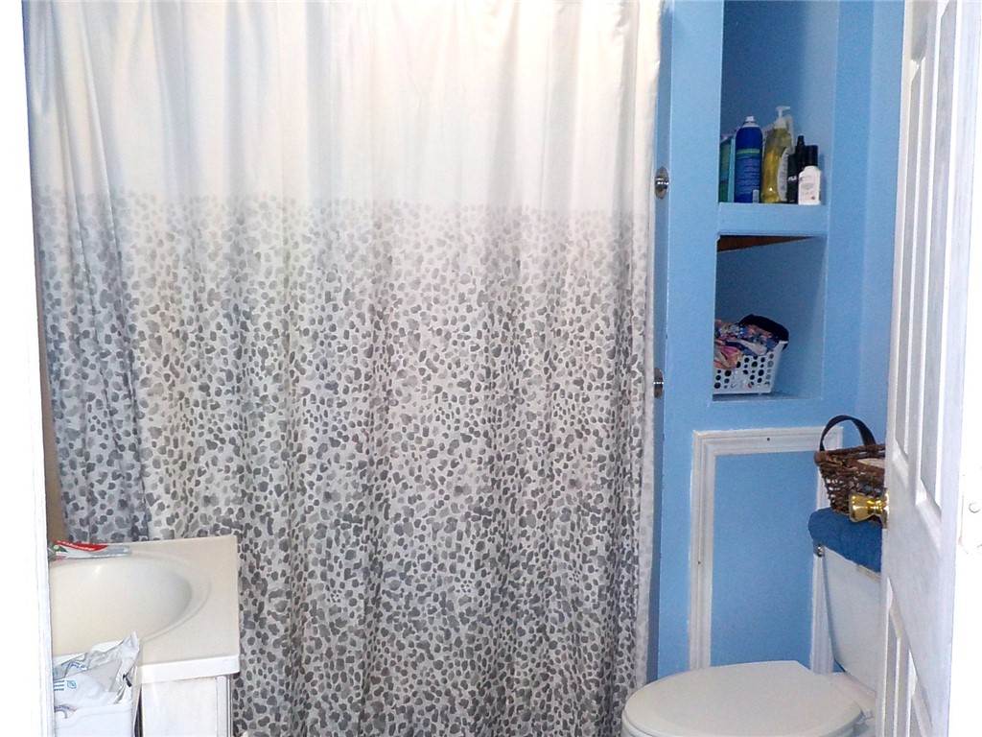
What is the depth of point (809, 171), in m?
2.063
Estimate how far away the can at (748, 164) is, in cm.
206.1
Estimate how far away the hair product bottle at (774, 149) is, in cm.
208.9
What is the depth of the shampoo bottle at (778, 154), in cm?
208.9
